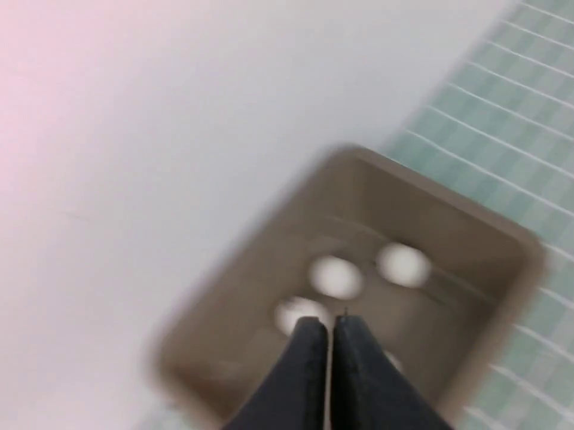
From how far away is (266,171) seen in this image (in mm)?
467

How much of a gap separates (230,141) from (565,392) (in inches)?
15.57

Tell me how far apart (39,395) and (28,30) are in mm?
251

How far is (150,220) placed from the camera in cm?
39.2

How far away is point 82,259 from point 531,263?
354mm

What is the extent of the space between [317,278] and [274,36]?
0.755ft

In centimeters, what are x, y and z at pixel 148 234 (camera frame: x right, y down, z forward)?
(-10.0, 1.4, 39.6)

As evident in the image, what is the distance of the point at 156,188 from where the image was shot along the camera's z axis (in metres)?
0.384

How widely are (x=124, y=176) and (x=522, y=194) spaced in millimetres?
446

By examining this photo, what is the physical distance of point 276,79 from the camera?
16.93 inches

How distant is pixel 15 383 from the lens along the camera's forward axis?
0.373 metres

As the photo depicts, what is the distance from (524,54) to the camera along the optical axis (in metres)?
0.714

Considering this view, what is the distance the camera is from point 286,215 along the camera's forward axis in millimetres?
498

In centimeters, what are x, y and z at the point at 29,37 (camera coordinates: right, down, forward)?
(-13.1, -9.0, 28.5)

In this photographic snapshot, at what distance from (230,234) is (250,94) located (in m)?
0.121

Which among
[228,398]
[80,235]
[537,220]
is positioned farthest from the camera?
[537,220]

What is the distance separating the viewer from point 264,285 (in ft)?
1.647

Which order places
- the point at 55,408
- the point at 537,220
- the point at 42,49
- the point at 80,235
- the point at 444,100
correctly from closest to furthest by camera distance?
the point at 42,49
the point at 80,235
the point at 55,408
the point at 537,220
the point at 444,100

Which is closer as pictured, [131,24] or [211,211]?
[131,24]

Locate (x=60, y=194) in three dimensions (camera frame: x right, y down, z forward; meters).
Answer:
(-0.135, -0.012, 0.331)

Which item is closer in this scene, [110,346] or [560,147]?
[110,346]

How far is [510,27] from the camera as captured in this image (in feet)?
2.502

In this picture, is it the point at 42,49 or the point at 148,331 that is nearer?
the point at 42,49
